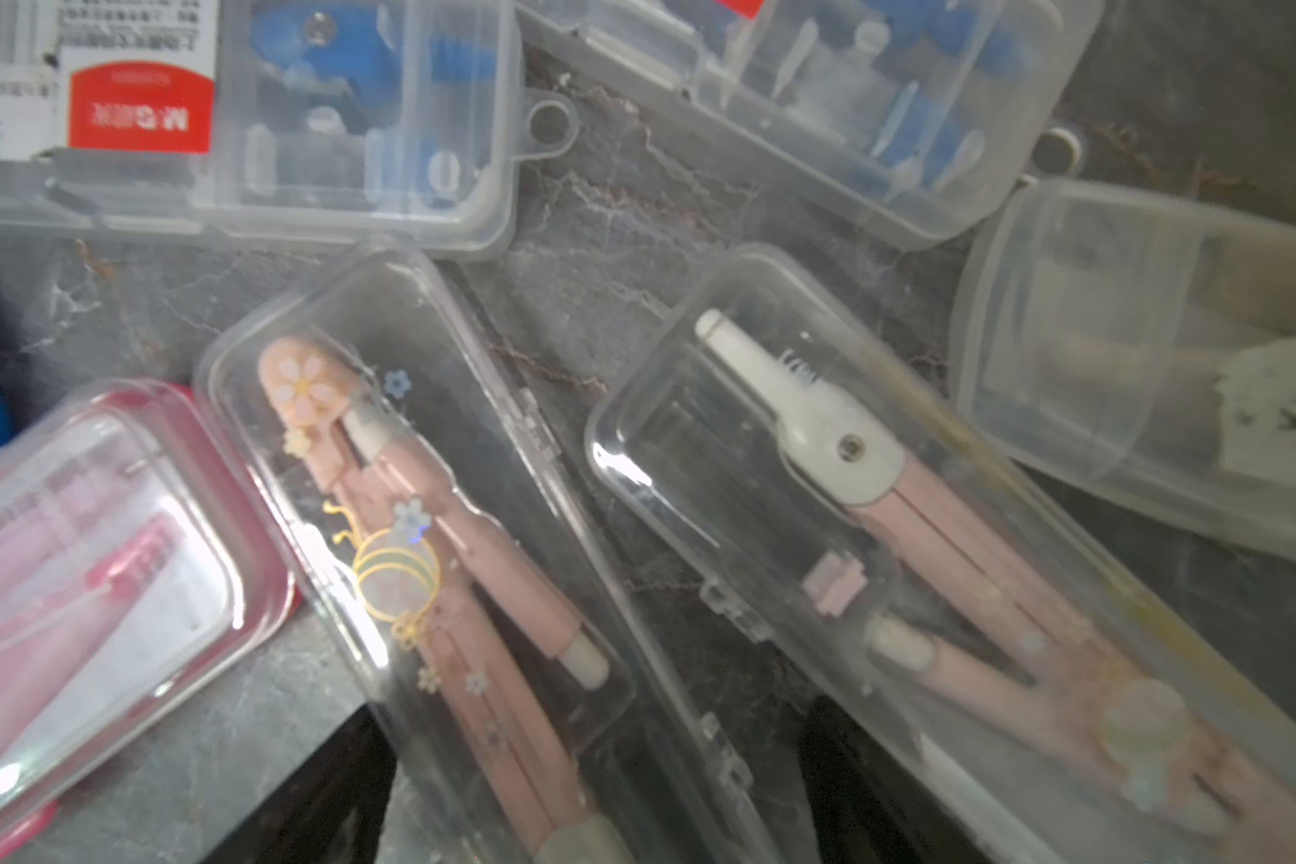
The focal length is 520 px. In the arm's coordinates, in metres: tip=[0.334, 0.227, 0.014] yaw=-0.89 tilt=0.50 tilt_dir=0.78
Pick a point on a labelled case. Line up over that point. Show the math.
Labelled case: at (85, 576)
Spot straight below the gripper: (589, 738)
Gap right in the picture ~ -0.083 m
Gap up in the picture ~ 0.029 m
Picture right, in the arm's axes = (cos(yaw), sin(yaw)) = (cos(-0.89), sin(-0.89)) = (0.629, -0.777)
Picture up, in the arm's axes = (-sin(yaw), cos(yaw)) = (0.777, 0.629)
Move = gap right * picture right + gap up * picture up = -0.083 * (0.629, -0.777) + 0.029 * (0.777, 0.629) = (-0.030, 0.083) m
Target = tip + move = (0.334, 0.227) + (-0.030, 0.083) = (0.304, 0.310) m
Length of the move = sqrt((-0.030)**2 + 0.083**2) = 0.088 m
Lined up to begin with (within 0.02 m)? 0.088 >= 0.02, so no
